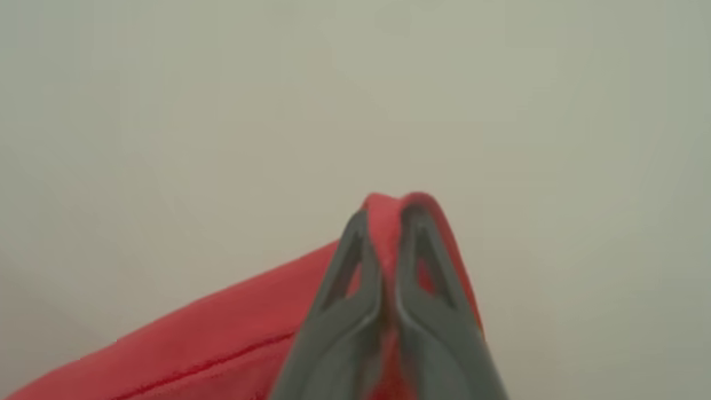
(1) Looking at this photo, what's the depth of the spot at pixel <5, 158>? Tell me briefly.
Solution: The spot at pixel <5, 158> sits 291mm from the camera.
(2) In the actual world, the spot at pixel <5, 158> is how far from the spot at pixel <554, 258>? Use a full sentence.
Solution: A straight line from the spot at pixel <5, 158> to the spot at pixel <554, 258> would be 268mm long.
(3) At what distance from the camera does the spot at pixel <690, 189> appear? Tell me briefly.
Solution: The spot at pixel <690, 189> sits 258mm from the camera.
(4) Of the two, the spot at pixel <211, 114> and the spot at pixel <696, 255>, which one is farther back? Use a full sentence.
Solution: Measured from the camera, the farther of the spot at pixel <211, 114> and the spot at pixel <696, 255> is the spot at pixel <211, 114>.
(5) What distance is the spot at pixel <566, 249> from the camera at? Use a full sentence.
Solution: Looking through the camera, the spot at pixel <566, 249> is about 235mm away.
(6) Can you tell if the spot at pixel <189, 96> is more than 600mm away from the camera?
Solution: No
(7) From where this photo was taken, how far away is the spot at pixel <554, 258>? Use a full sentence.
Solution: Seen from the camera, the spot at pixel <554, 258> lies at a depth of 233mm.
